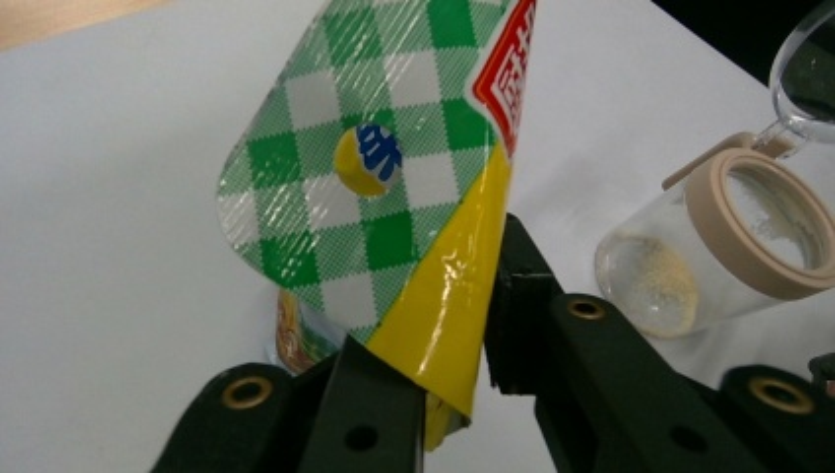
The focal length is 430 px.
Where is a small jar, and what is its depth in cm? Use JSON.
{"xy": [723, 251], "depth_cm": 19.9}
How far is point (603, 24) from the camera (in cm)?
42.8
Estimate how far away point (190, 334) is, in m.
0.19
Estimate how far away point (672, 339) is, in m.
0.27
